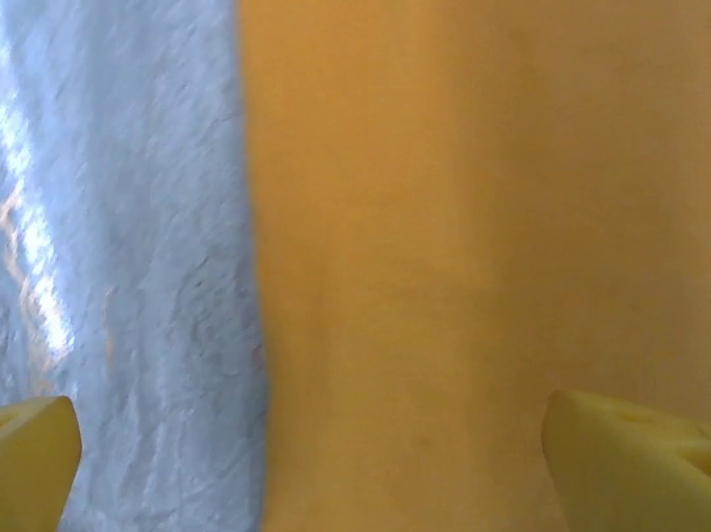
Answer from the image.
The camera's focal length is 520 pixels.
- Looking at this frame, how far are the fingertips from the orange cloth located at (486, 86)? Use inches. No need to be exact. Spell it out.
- Five inches
